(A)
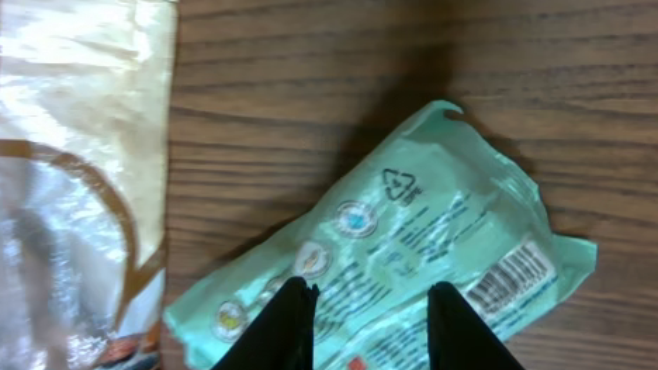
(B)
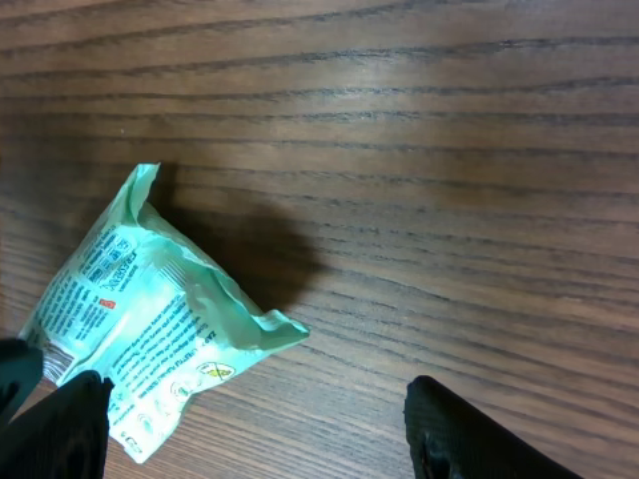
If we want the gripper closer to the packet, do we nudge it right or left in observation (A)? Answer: right
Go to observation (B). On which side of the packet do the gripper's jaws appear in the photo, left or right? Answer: right
